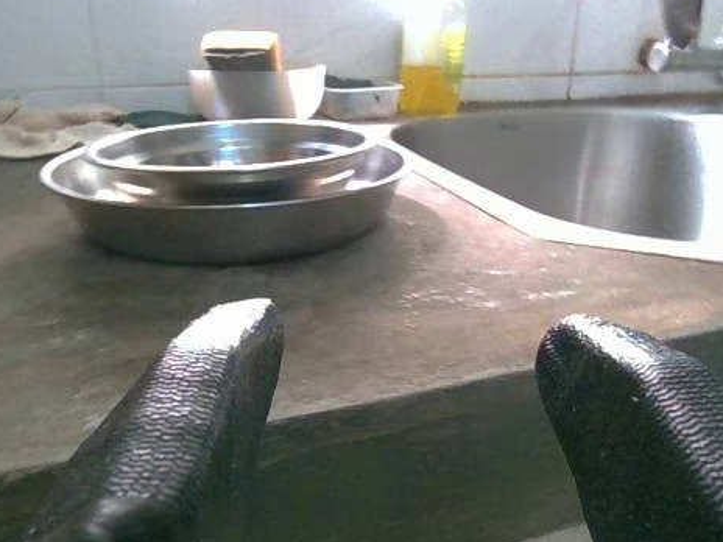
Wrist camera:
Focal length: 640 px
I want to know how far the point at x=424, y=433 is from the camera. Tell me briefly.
Approximately 19.6 cm.
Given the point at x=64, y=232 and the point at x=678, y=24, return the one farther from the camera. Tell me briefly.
The point at x=678, y=24, by depth.
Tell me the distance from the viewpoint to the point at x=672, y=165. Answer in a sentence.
It's 75.8 cm away.
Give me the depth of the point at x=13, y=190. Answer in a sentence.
That's 41.4 cm.
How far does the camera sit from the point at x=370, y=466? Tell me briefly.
About 19.4 cm.
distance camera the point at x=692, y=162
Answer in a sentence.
It's roughly 74.3 cm from the lens.
